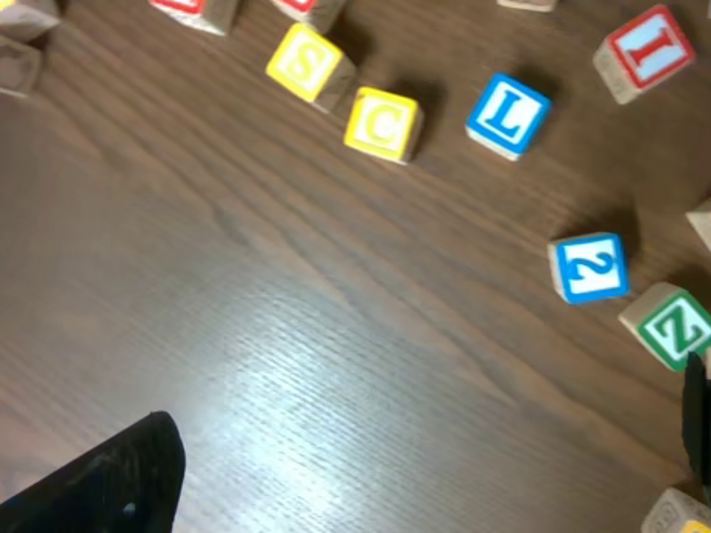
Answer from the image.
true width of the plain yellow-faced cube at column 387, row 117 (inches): 1.3
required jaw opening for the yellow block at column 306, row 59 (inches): 1.1
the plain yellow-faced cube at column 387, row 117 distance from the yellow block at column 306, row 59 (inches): 2.0
